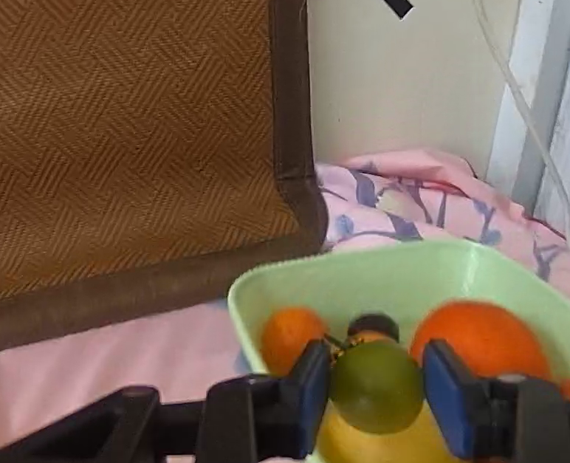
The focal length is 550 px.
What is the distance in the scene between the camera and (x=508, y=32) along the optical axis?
0.512 m

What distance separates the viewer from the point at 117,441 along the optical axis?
8.3 cm

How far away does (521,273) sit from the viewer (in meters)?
0.297

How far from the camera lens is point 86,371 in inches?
11.38

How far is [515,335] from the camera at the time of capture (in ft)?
0.747

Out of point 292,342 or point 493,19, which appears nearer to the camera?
point 292,342

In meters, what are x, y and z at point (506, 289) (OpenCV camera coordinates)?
(0.129, 0.035, 0.303)

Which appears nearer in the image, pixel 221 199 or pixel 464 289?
pixel 464 289

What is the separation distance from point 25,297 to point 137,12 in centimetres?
19.8

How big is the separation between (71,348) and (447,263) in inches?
9.25

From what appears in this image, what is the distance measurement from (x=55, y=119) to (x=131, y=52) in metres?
0.068

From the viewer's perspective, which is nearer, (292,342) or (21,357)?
(292,342)

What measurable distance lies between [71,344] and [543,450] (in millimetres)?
296

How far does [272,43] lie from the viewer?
0.387 m

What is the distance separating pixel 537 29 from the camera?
19.23 inches

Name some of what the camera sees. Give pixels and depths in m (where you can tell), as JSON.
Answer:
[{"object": "smaller orange fruit", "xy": [291, 336]}, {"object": "brown mat", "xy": [55, 72], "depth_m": 0.331}, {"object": "yellow fruit", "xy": [394, 460], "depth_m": 0.178}, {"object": "pink cloth", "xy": [91, 368], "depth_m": 0.292}, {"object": "green bowl", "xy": [468, 268], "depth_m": 0.323}, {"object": "green fruit", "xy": [377, 386], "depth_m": 0.145}]

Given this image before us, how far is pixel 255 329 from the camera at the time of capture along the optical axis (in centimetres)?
26.5

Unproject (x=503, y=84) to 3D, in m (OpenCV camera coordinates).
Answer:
(0.230, -0.159, 0.542)
